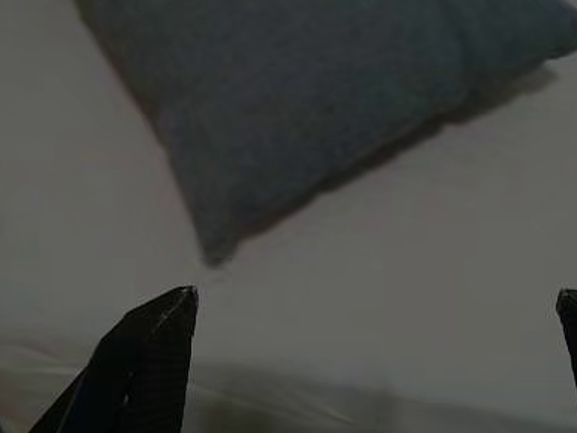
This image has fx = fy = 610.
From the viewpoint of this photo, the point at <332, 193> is 37.8 centimeters away.
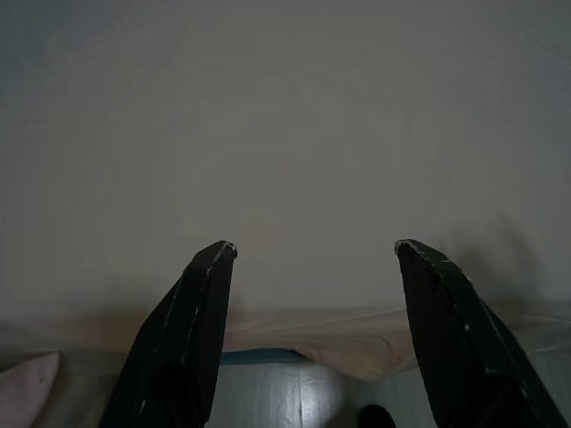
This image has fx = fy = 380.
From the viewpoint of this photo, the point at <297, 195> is 36.9 centimeters away.
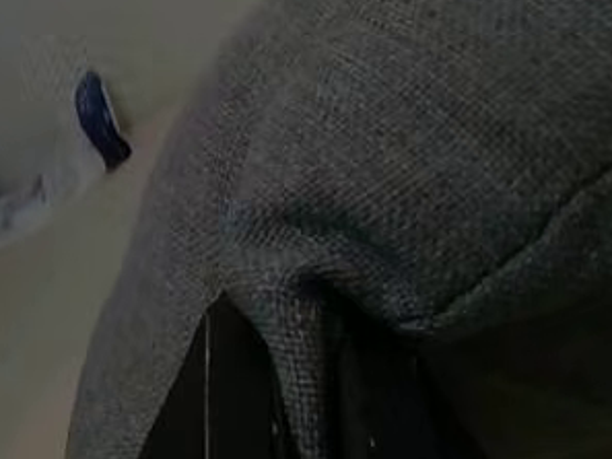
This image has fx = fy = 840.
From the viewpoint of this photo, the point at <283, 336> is 8.2 centimeters away.
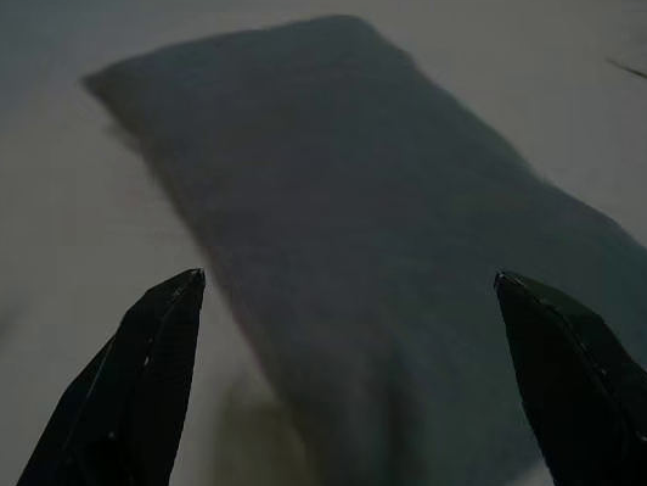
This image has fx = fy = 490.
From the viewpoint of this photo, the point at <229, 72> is 36.4 centimeters away.
